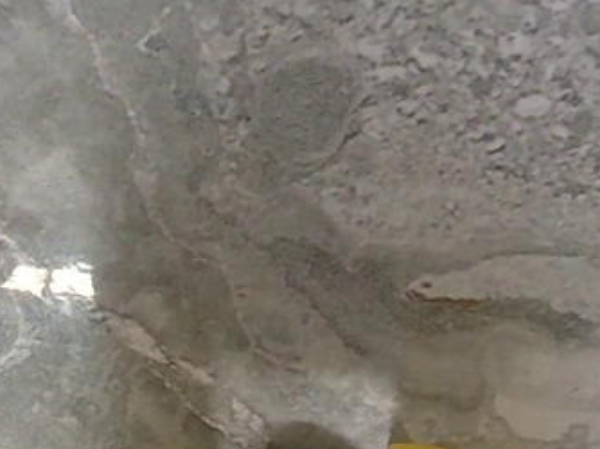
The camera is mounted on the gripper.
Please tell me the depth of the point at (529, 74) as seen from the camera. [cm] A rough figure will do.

roughly 7 centimeters

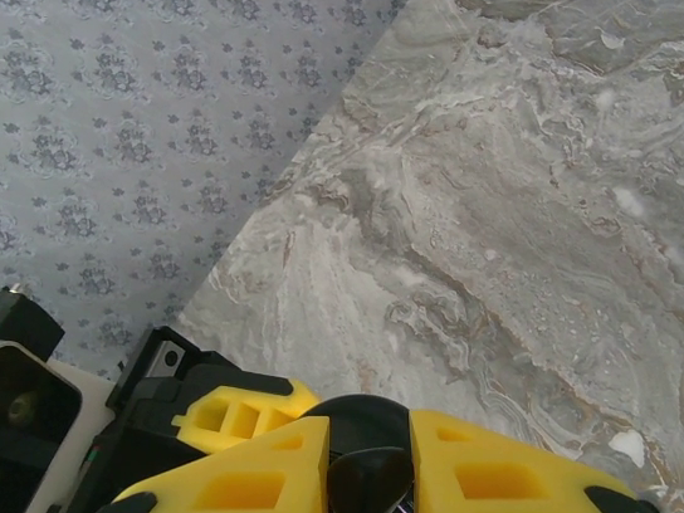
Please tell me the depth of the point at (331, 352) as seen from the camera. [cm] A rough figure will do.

roughly 48 centimeters

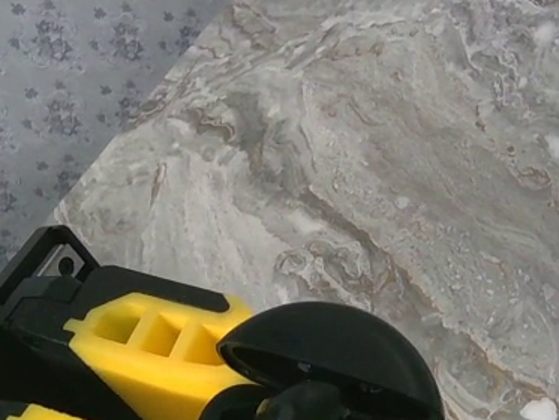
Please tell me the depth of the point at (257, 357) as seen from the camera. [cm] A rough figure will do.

roughly 11 centimeters

